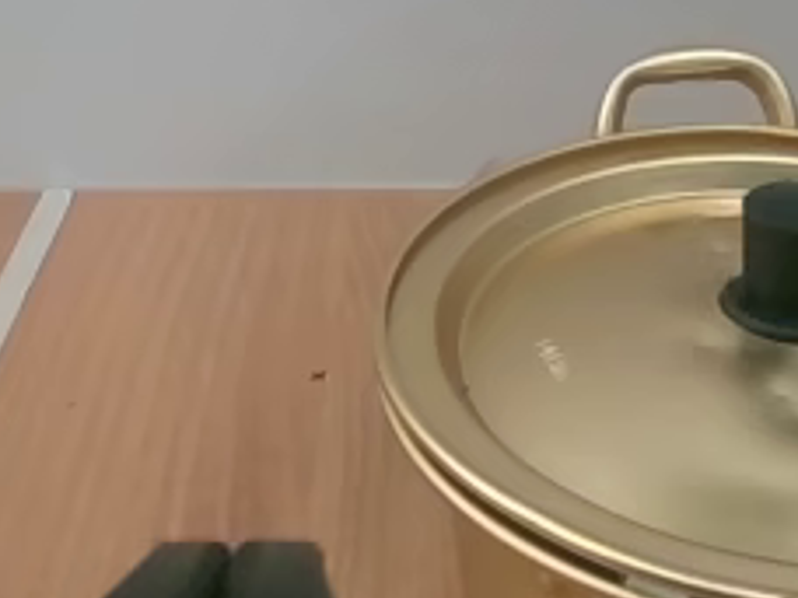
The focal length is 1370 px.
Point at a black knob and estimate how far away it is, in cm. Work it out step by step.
Location: (789, 299)
Endpoints: (791, 183), (791, 344)
Size in pixels = 344 - 183 = 161 px
Actual size ≈ 3.3 cm
Distance from the camera = focal length × actual size / size in pixels = 1370 × 3.3 / 161 = 28.1 cm
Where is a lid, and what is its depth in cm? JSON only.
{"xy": [750, 365], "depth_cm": 26.2}
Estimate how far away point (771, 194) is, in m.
0.275
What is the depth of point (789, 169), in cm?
33.7
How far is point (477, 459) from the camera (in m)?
0.247
